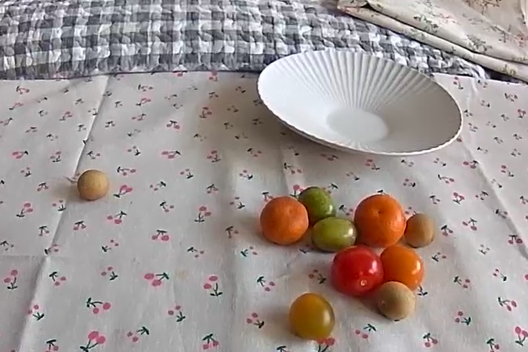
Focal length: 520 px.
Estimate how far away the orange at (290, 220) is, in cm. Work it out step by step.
True size ≈ 3.7 cm
Edge pixels: (259, 220), (308, 220)
Size in pixels = 308 − 259 = 49 px
Depth = focal length × true size ÷ size in pixels = 520 × 3.7 ÷ 49 = 39.3 cm
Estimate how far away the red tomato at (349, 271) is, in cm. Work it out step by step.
True size ≈ 3.7 cm
Edge pixels: (331, 271), (383, 271)
Size in pixels = 383 − 331 = 52 px
Depth = focal length × true size ÷ size in pixels = 520 × 3.7 ÷ 52 = 37.0 cm
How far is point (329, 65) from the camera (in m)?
0.562
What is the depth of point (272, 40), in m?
0.599
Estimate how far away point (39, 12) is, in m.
0.609
